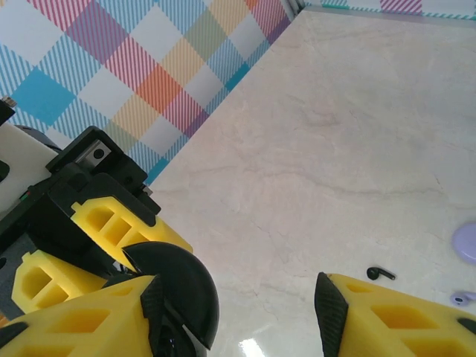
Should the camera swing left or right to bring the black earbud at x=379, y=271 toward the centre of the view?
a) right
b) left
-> a
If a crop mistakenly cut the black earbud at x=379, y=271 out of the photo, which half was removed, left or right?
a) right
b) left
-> a
